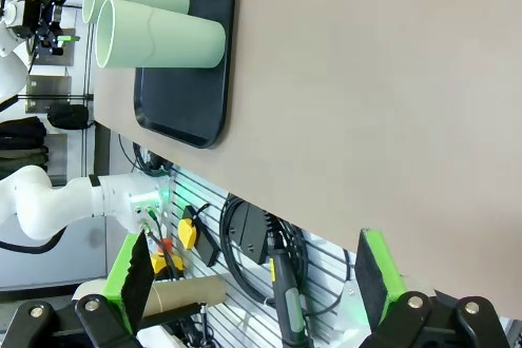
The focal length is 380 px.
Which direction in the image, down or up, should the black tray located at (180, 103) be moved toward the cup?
Up
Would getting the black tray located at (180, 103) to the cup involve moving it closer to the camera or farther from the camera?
Closer
